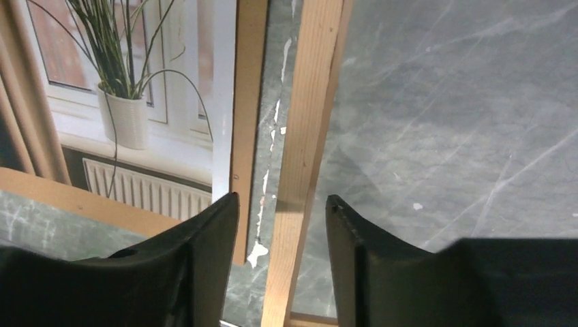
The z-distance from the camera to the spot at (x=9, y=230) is 0.374 m.
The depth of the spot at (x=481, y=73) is 0.171 m.
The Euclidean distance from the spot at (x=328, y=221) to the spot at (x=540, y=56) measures 0.150 m.
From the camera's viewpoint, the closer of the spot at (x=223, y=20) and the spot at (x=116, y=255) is the spot at (x=116, y=255).
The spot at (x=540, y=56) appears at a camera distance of 0.161 m.
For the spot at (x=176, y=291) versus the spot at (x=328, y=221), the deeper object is the spot at (x=328, y=221).
